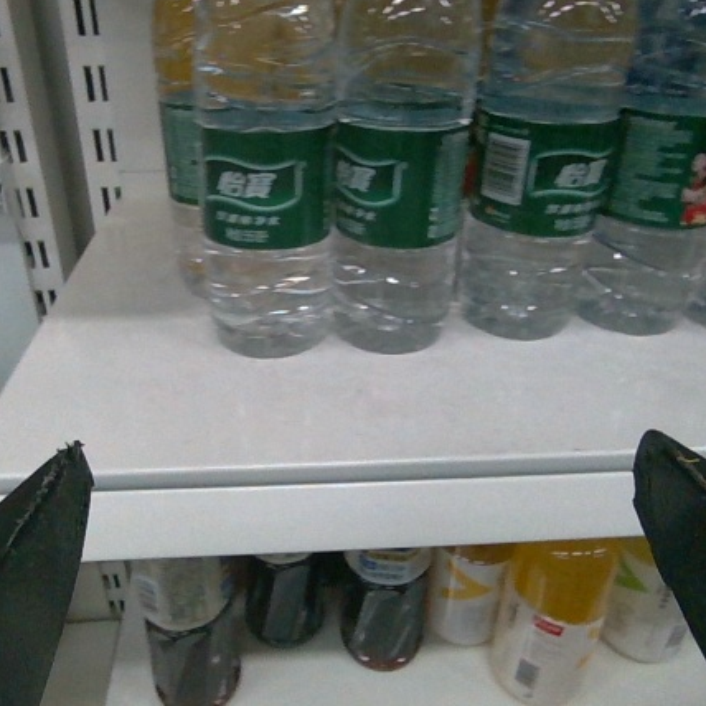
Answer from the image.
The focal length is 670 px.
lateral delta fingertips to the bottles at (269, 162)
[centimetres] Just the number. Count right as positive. -2.0
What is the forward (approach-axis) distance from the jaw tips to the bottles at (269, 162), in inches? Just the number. 8.3
